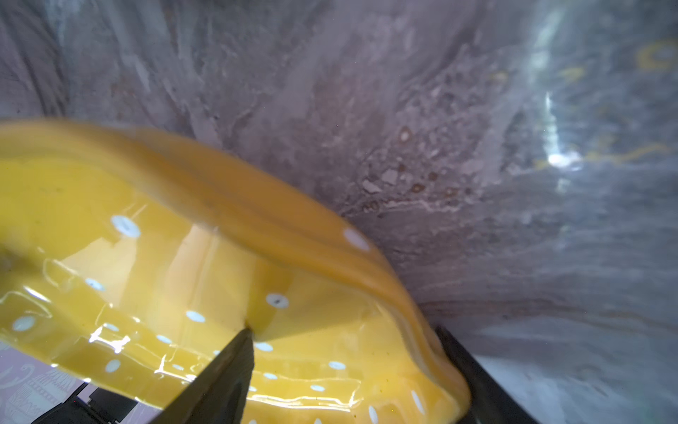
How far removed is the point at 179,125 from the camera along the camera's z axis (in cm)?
9.9

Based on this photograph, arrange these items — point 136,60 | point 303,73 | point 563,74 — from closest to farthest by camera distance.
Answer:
point 563,74, point 303,73, point 136,60

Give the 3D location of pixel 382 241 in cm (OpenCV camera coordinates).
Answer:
(1.5, 1.1, 8.5)

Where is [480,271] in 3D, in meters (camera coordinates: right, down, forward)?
(0.045, 0.019, 0.075)

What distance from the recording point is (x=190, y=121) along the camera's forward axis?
3.73 inches

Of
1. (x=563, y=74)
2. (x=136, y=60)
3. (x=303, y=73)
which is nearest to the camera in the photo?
(x=563, y=74)

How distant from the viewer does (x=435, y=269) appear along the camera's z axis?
82mm

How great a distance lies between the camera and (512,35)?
48 millimetres

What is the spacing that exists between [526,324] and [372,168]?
7.0cm

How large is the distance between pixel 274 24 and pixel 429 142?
5.2 centimetres

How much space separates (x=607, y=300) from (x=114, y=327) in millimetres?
214

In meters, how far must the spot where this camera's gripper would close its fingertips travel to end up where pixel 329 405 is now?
0.057

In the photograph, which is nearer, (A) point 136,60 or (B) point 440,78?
(B) point 440,78

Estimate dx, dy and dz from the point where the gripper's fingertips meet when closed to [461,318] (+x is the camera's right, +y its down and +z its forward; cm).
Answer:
(4.4, -1.3, -0.8)

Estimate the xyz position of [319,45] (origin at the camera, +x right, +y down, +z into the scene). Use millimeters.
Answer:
(-5, -40, 63)

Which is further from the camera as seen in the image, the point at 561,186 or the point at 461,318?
the point at 461,318

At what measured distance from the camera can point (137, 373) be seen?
13.5 centimetres

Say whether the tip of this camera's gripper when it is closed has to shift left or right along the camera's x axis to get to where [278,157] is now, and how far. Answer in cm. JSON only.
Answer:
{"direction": "left", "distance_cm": 2.2}

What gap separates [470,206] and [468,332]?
5.1 cm

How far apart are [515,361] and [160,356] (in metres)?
0.180

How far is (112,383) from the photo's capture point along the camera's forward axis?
5.06 inches

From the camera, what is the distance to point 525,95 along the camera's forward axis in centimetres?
5.1

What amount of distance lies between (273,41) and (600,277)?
0.350ft

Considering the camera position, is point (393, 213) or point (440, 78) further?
point (393, 213)

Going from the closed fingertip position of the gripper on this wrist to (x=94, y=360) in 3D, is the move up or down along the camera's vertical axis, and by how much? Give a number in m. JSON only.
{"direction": "down", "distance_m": 0.026}

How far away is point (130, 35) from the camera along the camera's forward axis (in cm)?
8.6

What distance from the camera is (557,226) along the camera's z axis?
61 mm
